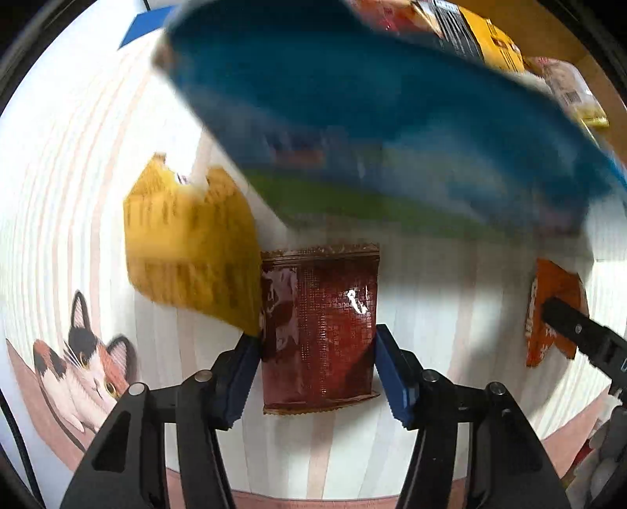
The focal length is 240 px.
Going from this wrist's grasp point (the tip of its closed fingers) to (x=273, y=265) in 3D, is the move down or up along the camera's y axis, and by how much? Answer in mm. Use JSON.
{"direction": "up", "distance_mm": 34}

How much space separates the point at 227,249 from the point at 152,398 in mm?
65

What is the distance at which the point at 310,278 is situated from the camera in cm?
10.3

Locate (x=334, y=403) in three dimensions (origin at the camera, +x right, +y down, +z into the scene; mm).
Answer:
(10, 67, 102)

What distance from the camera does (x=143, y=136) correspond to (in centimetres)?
11.8

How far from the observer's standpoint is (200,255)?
0.082m

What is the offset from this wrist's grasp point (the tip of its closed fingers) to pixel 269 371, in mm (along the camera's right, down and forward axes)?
(-21, 15, -28)

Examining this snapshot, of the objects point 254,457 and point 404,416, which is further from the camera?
point 254,457

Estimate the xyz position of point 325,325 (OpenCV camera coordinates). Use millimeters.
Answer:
(5, 26, 102)

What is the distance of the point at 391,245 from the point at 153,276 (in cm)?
10.7

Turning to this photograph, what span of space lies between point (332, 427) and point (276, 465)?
0.048m

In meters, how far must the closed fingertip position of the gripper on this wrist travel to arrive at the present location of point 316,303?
0.034

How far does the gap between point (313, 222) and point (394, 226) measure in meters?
0.040

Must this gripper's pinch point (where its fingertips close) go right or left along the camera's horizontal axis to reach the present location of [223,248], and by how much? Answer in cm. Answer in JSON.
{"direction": "left", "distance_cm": 3.4}

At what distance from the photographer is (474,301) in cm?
11.2

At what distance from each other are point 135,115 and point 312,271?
18.4cm

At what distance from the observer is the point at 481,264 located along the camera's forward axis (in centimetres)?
11.2

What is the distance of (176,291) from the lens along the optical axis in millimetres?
81

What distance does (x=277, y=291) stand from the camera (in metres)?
0.103

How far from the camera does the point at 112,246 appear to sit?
0.377 ft

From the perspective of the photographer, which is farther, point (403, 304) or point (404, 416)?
point (403, 304)

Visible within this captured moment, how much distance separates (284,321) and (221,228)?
0.048m

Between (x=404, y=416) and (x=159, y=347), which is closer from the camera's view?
(x=404, y=416)

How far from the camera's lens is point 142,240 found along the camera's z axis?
0.078 metres

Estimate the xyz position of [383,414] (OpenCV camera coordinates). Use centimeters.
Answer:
(3.8, 8.3, 10.9)
